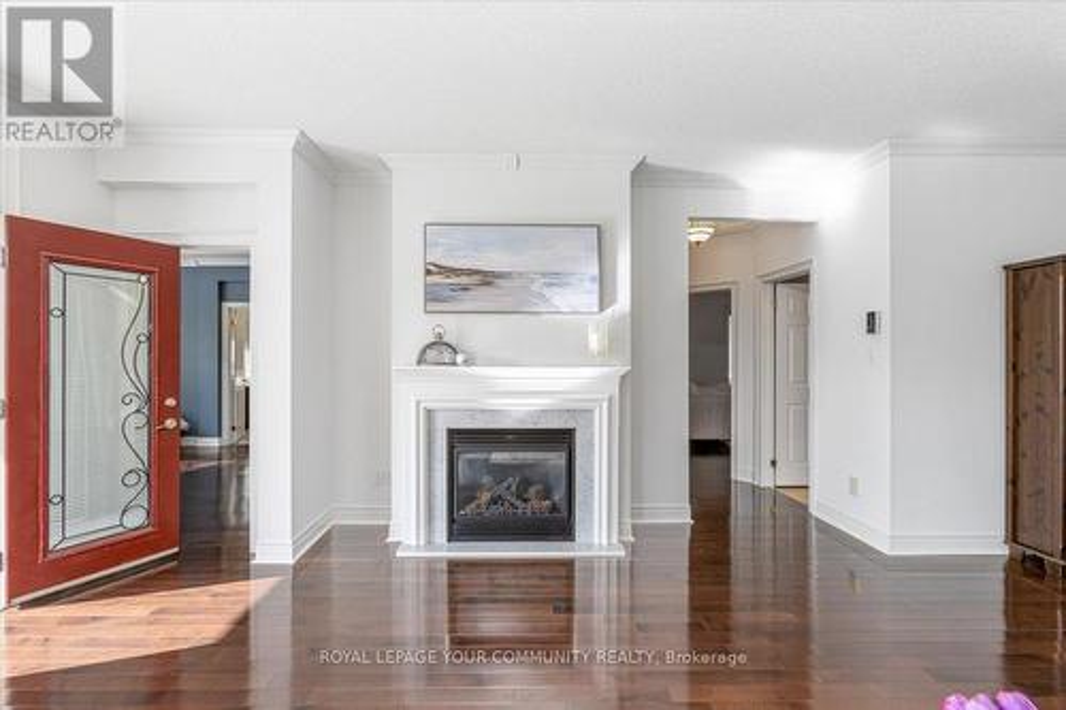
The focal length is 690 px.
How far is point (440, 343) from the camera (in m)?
4.742
